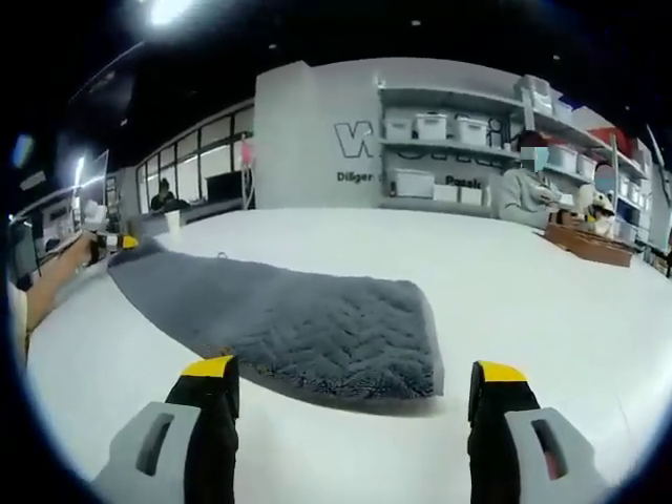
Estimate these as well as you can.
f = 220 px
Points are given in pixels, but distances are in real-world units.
Please estimate how far point (460, 282) lies from point (274, 103). Reply in plain English.
Answer: About 228.6 cm.
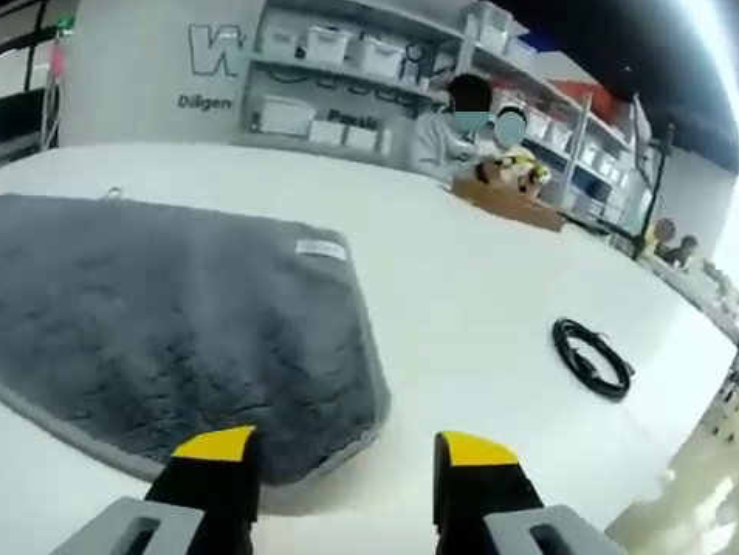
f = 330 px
Please estimate how far point (378, 126) lies from point (592, 191). Reply in plain English.
Answer: About 327.1 cm.
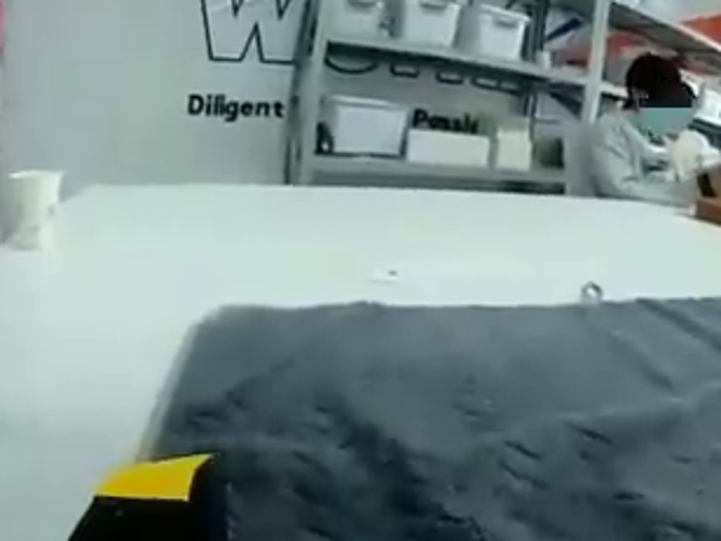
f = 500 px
Please estimate how far point (122, 101) lies from point (239, 298). Reply in plain English.
Answer: About 237.1 cm.
